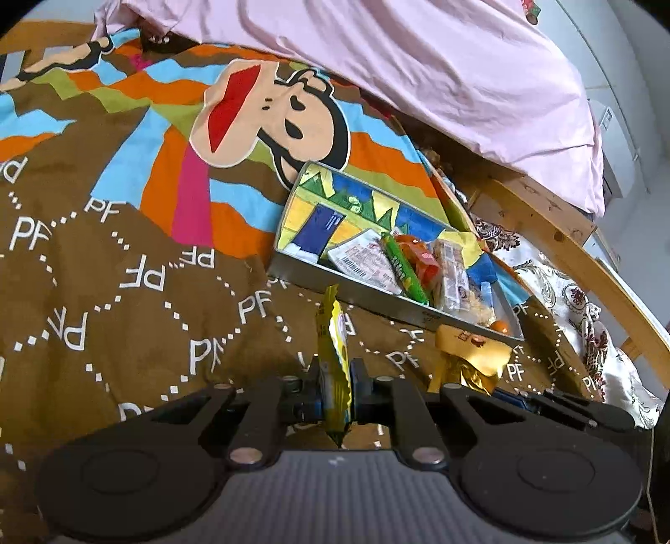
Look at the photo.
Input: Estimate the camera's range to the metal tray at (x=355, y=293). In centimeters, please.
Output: 31.7 centimetres
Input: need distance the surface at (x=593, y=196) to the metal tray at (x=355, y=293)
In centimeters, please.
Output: 90.9 centimetres
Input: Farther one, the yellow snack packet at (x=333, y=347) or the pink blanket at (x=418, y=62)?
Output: the pink blanket
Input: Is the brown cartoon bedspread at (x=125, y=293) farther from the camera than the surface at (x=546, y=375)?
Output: no
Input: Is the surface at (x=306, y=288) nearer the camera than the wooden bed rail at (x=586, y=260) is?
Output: yes
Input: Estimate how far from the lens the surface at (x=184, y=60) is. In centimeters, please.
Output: 40.5 centimetres
